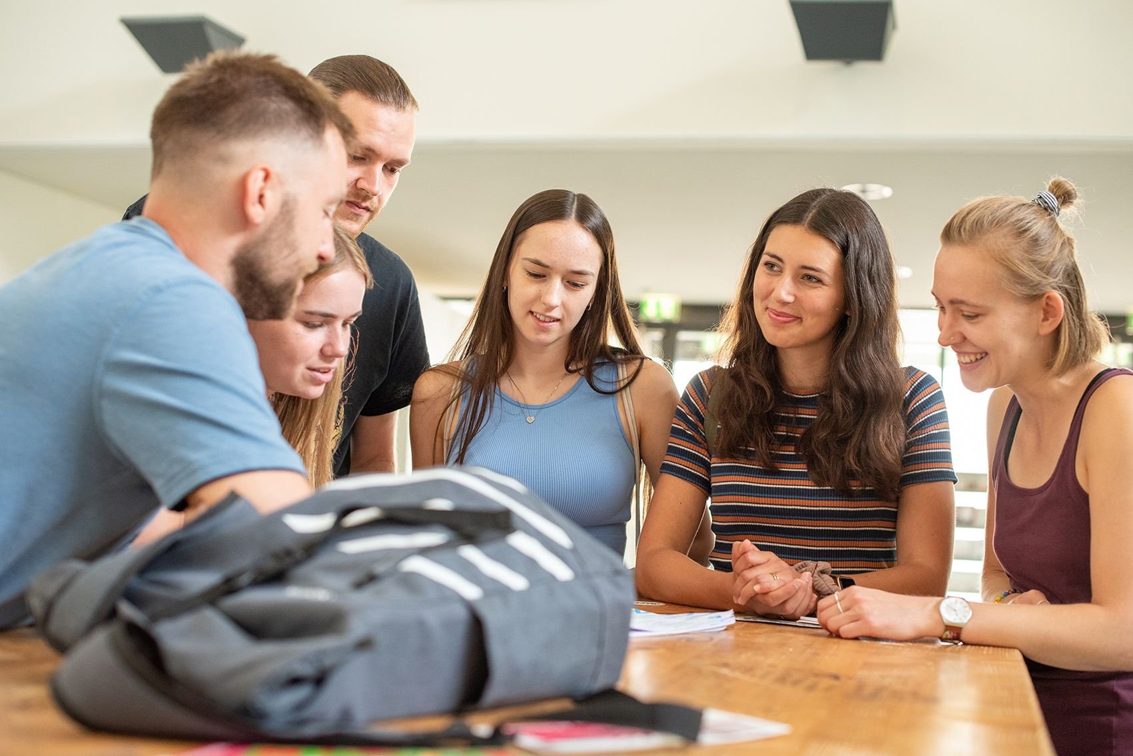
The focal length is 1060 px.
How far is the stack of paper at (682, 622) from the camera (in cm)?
144.4
